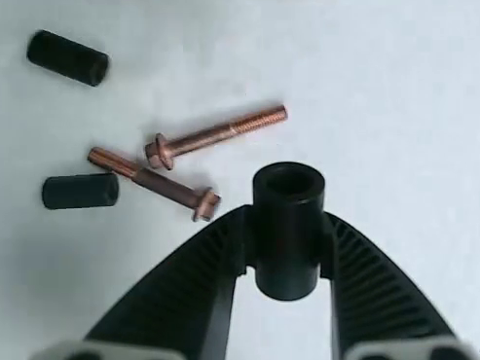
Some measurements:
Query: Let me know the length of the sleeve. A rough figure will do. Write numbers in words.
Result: four centimetres
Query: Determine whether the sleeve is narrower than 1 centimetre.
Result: no
